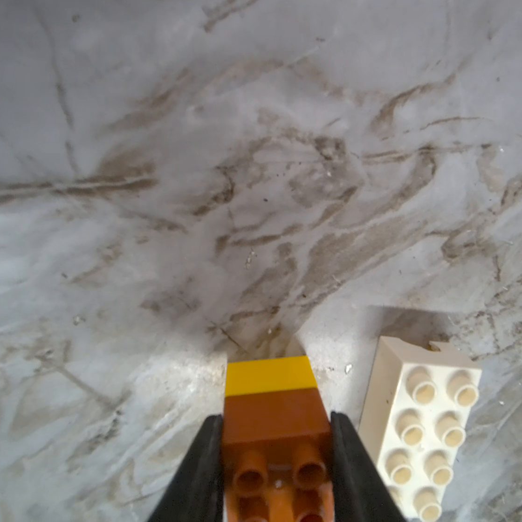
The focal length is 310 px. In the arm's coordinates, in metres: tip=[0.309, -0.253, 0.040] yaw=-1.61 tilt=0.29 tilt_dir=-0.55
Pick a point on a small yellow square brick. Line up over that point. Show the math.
Small yellow square brick: at (268, 375)
Spot straight below the gripper: (278, 431)
Offset right in the picture: about -0.001 m
Offset up in the picture: about 0.006 m
Picture right, in the arm's axes = (cos(yaw), sin(yaw)) = (cos(-1.61), sin(-1.61)) = (-0.039, -0.999)
Picture up, in the arm's axes = (-sin(yaw), cos(yaw)) = (0.999, -0.039)
Move = offset right * picture right + offset up * picture up = -0.001 * (-0.039, -0.999) + 0.006 * (0.999, -0.039) = (0.006, 0.001) m
Target = tip + move = (0.309, -0.253) + (0.006, 0.001) = (0.315, -0.252) m
Distance to move = sqrt(0.006^2 + 0.001^2) = 0.006 m
Lined up before moving (within 0.02 m)? 0.006 < 0.02, so yes
